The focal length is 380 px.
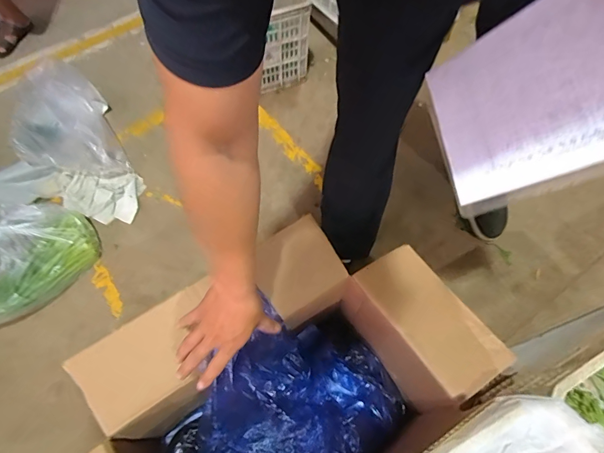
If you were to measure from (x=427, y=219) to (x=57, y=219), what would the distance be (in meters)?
1.110

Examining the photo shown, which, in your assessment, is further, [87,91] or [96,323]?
[87,91]

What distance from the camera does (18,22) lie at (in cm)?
164.2

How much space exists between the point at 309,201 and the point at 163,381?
0.724 meters

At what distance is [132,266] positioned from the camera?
108.0 centimetres

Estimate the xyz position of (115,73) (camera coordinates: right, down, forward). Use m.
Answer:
(-0.736, -0.603, 1.422)

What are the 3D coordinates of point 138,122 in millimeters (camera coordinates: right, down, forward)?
(-623, -395, 1378)

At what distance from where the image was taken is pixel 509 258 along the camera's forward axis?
1.136 meters

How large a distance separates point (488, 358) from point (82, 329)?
98.2 cm

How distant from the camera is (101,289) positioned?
1.035m

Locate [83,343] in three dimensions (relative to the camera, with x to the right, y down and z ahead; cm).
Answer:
(-59.7, 32.1, 97.8)

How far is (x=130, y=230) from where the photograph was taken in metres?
1.139

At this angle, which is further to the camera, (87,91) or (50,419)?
(87,91)

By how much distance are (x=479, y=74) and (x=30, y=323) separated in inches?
47.28

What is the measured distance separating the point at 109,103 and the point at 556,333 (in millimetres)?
1584

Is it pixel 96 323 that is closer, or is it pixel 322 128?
pixel 96 323

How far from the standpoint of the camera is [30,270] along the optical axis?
0.992m

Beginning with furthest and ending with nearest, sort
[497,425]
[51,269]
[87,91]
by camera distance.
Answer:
1. [87,91]
2. [51,269]
3. [497,425]

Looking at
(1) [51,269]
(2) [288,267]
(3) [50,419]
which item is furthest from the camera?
(1) [51,269]

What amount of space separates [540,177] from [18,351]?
48.09 inches

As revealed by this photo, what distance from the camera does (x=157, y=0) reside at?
0.772 ft

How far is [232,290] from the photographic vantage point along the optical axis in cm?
51.7

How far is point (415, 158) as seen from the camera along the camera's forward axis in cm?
122.0
